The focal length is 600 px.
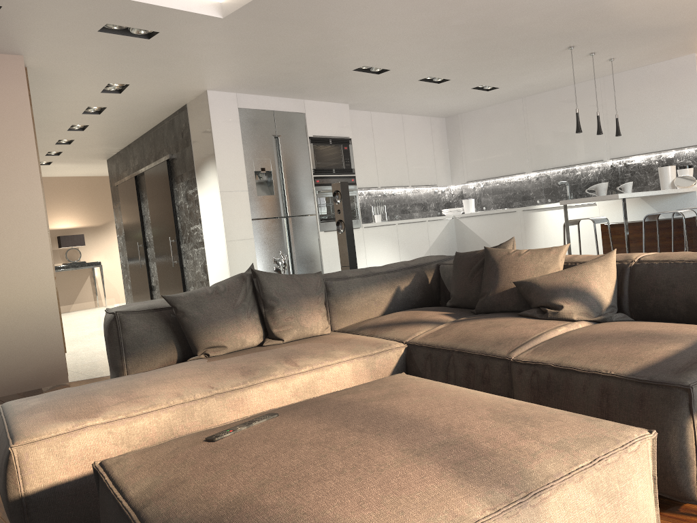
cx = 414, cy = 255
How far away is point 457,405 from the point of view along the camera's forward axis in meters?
1.62

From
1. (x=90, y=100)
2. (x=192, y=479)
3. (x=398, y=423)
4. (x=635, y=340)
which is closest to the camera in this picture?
(x=192, y=479)

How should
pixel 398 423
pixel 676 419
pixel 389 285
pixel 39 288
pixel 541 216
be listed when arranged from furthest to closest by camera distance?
pixel 541 216 > pixel 39 288 > pixel 389 285 > pixel 676 419 > pixel 398 423

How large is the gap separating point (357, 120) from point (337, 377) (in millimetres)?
5829

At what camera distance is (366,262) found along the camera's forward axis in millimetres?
7557

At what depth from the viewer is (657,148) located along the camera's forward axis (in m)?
7.12

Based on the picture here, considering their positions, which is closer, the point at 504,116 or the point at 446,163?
the point at 504,116

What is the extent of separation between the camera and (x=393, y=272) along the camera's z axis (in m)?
3.66

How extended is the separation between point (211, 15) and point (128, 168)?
5.40 meters

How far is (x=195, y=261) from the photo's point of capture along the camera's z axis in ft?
22.8

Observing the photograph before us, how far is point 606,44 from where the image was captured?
19.6 ft

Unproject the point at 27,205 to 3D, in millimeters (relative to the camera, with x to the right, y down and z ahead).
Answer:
(-2903, -377, 4494)

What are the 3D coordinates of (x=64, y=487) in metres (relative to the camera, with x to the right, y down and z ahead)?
(-1.12, 0.74, 1.92)

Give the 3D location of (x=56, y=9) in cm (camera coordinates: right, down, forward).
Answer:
(-224, -154, 375)

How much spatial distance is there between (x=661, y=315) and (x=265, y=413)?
1724 mm

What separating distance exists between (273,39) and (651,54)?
4191 mm

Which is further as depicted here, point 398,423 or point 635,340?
point 635,340

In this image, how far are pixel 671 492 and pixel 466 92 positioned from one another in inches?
251

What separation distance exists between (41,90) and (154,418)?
184 inches

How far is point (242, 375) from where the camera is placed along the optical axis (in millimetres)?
2389

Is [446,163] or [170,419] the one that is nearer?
[170,419]

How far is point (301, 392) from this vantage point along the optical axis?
2438 millimetres

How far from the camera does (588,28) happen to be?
17.6ft
